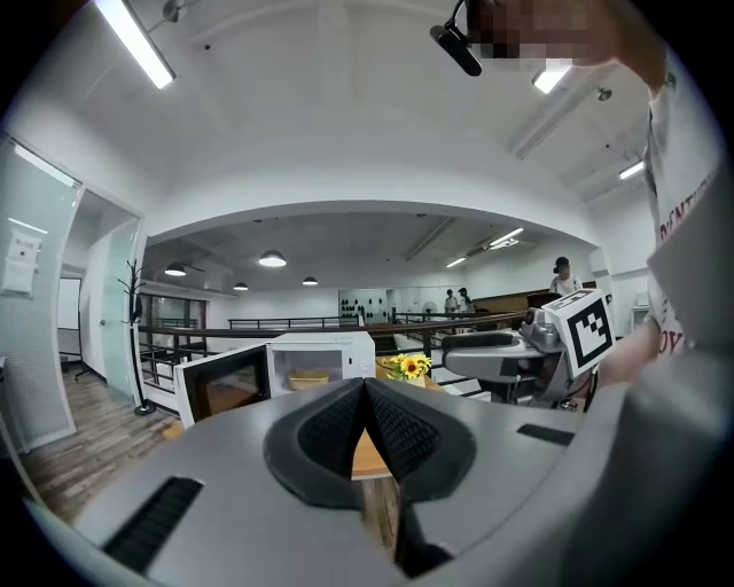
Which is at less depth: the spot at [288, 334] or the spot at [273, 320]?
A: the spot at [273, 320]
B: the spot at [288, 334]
B
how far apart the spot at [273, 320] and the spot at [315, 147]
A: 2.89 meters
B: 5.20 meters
B
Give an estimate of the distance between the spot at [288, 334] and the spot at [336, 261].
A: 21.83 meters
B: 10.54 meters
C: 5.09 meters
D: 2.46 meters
C
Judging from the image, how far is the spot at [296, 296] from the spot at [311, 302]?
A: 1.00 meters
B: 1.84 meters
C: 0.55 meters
C
